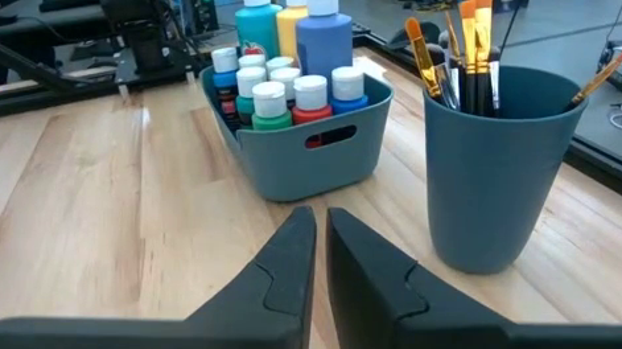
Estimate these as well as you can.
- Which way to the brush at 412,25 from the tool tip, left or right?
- right
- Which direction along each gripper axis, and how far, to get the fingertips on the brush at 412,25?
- 0.065 m to the right; 0.053 m up; 0.173 m forward
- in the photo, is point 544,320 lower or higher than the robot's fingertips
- lower
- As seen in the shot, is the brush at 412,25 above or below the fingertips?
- above
